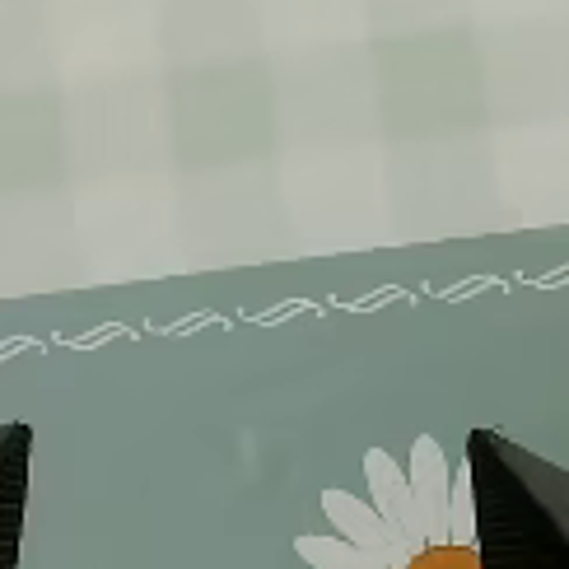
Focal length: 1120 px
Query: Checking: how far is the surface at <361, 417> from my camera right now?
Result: I'd say 16.5 inches.
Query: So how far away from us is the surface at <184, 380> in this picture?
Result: 16.5 inches from the camera.
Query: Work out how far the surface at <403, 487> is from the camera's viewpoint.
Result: Its depth is about 16.5 inches.
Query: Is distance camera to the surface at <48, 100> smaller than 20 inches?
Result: Yes
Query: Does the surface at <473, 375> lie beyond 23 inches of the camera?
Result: No
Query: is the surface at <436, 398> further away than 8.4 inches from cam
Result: Yes
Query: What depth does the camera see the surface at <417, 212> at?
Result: Roughly 16.6 inches.
